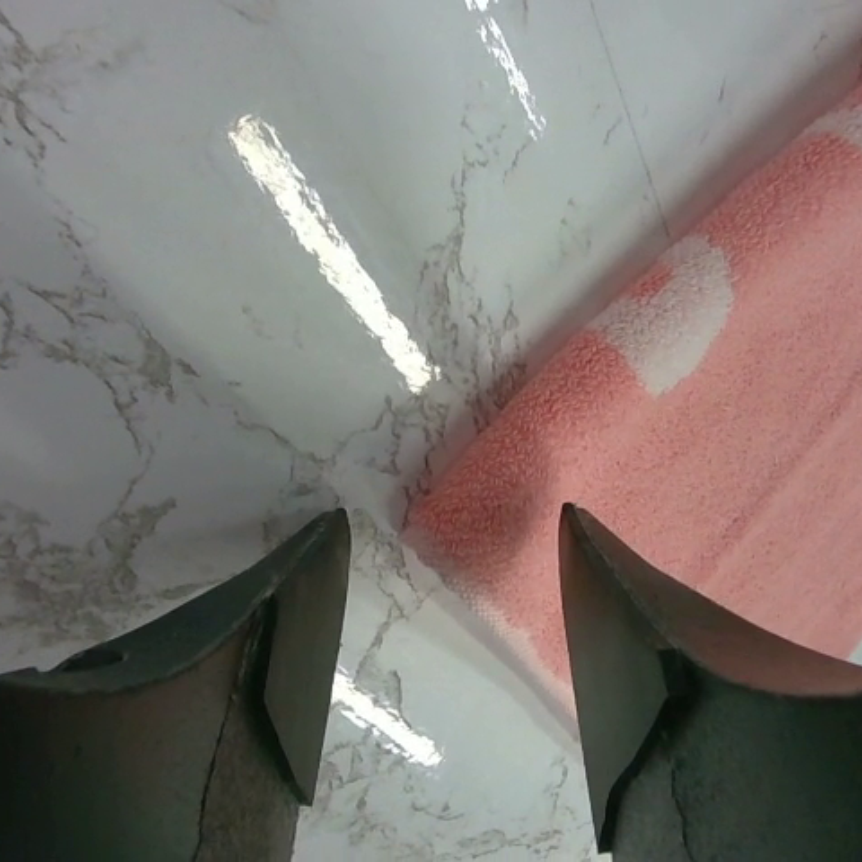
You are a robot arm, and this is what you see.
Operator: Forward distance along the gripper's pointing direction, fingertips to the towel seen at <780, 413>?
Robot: 57 millimeters.
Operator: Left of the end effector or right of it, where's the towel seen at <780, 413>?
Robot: Easy: right.
